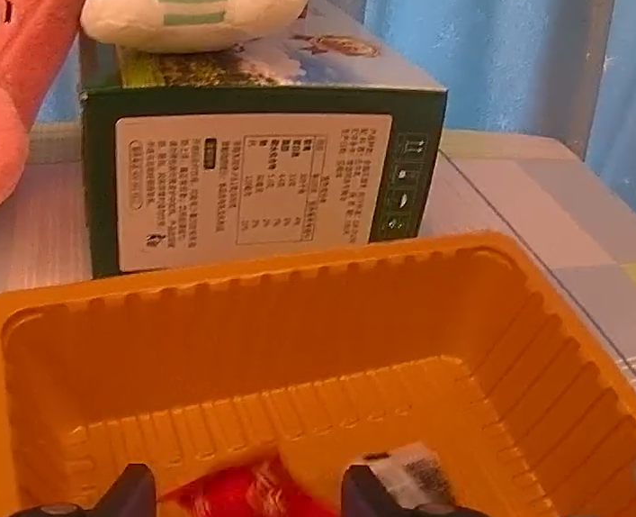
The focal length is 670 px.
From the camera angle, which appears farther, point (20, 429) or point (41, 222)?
point (41, 222)

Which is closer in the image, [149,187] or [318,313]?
[318,313]

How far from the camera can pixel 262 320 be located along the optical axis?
31.1 centimetres

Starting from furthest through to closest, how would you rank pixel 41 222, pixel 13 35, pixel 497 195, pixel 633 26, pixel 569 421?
pixel 633 26 → pixel 497 195 → pixel 41 222 → pixel 13 35 → pixel 569 421

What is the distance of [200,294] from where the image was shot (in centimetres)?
29.1

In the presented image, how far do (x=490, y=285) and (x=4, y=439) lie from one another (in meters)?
0.251

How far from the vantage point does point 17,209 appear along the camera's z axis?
0.437 meters

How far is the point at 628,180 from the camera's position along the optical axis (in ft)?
2.668

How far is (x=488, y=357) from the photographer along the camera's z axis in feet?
1.155

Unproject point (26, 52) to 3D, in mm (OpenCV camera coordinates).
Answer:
(-187, -138, 397)

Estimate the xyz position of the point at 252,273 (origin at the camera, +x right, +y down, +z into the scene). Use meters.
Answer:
(-0.029, 0.006, 0.299)

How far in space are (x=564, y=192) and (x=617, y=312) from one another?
6.85 inches

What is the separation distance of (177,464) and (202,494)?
0.051 metres

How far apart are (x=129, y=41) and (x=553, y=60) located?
499 mm

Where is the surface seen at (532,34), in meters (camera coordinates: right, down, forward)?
(0.233, -0.242, 0.673)

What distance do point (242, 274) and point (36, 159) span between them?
0.286 metres

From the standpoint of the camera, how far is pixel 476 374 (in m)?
0.359

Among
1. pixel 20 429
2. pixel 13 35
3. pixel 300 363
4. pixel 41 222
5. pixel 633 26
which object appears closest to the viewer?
pixel 20 429

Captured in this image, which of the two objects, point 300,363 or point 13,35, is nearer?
point 300,363

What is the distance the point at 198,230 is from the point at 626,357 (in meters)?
0.285

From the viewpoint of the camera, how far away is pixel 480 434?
33.2 cm

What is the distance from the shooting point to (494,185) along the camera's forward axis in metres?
0.575

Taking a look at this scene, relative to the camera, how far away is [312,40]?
0.418 meters
